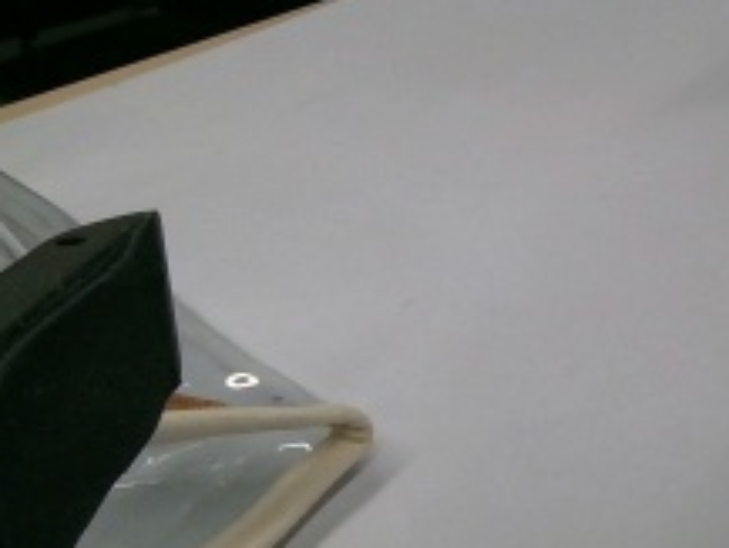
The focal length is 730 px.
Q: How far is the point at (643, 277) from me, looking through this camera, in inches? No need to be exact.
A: It's roughly 9 inches from the lens.
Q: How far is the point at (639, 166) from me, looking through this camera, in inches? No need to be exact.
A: It's roughly 11 inches from the lens.
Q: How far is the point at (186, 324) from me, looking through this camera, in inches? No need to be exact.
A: It's roughly 10 inches from the lens.
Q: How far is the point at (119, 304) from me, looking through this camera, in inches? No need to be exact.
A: It's roughly 3 inches from the lens.
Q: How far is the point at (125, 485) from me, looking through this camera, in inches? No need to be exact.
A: It's roughly 7 inches from the lens.
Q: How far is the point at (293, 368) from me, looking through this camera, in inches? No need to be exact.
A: It's roughly 9 inches from the lens.
